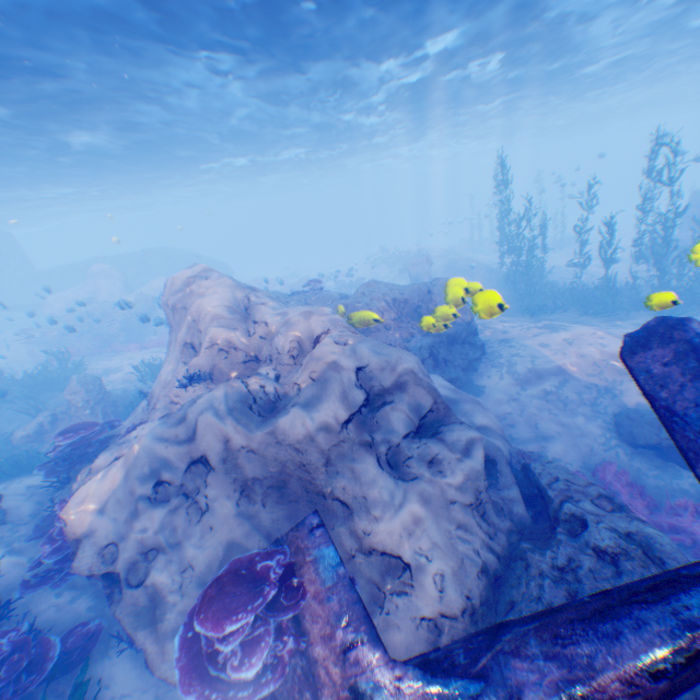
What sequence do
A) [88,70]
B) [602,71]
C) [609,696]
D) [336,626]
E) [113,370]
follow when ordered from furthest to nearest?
[602,71]
[113,370]
[88,70]
[336,626]
[609,696]

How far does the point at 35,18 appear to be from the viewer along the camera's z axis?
31.0 feet

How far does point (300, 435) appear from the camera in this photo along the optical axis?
6066mm

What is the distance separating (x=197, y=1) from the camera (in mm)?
9914

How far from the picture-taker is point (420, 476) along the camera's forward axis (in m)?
5.96

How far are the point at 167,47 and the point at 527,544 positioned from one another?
681 inches

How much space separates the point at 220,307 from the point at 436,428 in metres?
6.66

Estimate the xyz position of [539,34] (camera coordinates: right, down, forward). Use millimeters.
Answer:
(8700, -14467, 16047)

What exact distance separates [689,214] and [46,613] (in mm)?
35868

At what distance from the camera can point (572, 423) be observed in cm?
1055

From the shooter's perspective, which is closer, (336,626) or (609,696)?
(609,696)

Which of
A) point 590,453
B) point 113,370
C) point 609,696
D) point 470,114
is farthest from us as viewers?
point 470,114

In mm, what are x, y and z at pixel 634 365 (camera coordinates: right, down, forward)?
(3701, 206, 4547)

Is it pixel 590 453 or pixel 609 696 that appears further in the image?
pixel 590 453

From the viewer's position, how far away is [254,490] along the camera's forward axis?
6348 millimetres

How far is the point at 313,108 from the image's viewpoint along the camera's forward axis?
823 inches

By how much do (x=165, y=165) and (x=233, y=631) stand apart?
1323 inches

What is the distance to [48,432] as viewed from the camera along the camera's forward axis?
46.7ft

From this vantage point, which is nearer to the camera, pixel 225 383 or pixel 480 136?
pixel 225 383

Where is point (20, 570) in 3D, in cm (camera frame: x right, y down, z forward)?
(-710, 474, 753)

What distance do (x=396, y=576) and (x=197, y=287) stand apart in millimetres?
9529

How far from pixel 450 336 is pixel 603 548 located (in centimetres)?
853

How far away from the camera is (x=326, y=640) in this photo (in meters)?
4.11
